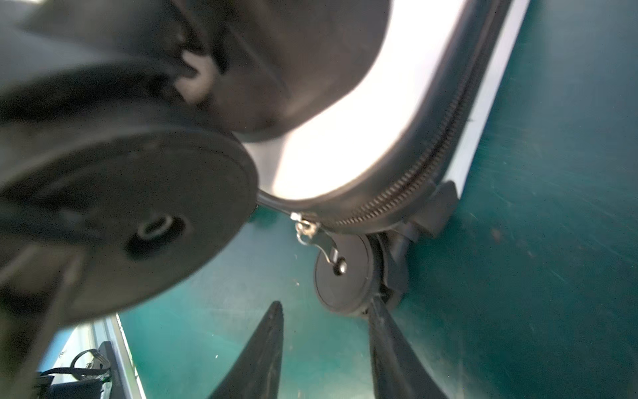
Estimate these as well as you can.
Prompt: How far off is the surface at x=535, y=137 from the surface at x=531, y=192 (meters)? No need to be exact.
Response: about 0.04m

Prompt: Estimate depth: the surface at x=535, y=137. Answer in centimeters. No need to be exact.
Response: about 17cm

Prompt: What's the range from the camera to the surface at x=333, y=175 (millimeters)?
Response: about 69mm

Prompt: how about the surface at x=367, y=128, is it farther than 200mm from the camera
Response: nope

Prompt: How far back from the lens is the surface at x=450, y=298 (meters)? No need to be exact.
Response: about 0.16m

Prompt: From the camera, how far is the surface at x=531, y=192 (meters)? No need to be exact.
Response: about 0.15m

